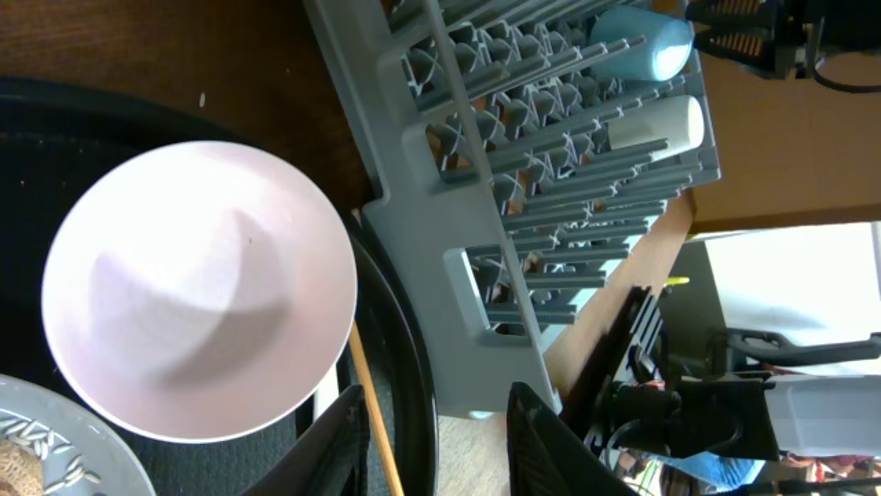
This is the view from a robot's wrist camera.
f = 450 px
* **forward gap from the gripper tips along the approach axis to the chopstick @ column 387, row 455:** 114 millimeters.
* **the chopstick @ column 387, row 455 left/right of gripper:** Left.
